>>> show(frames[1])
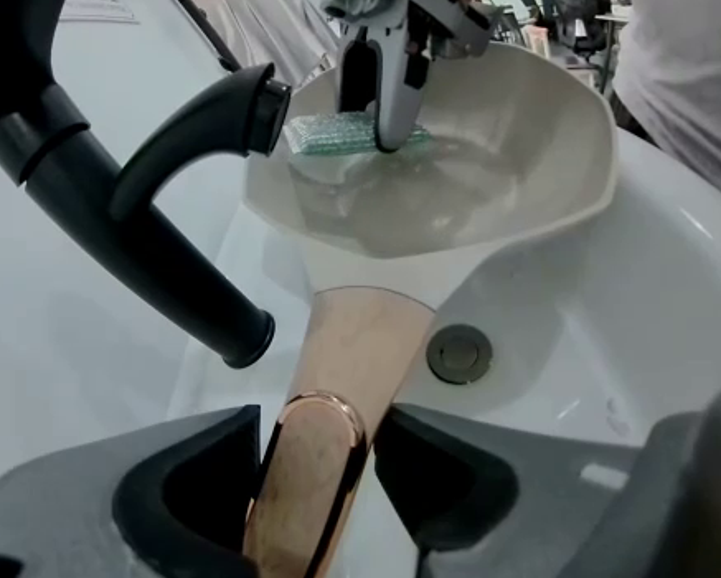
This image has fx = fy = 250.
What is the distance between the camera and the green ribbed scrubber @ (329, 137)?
It's roughly 17.2 cm from the lens.

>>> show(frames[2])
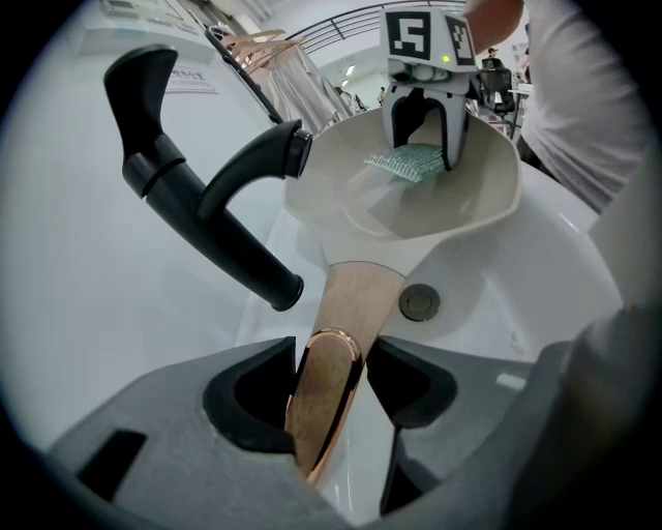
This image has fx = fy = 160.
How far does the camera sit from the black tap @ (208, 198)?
Around 7.6 cm.

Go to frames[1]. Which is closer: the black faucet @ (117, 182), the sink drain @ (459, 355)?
That's the black faucet.

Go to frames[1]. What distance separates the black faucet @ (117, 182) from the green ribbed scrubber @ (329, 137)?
Close to 14.9 cm.

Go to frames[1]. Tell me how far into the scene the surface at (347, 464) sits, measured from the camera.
Close to 7.3 cm.

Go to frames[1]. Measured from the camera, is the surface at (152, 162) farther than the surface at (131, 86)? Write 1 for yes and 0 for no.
0

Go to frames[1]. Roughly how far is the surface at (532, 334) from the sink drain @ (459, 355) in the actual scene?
7.1 cm

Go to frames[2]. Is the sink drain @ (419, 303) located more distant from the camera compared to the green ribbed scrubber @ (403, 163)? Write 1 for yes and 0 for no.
1

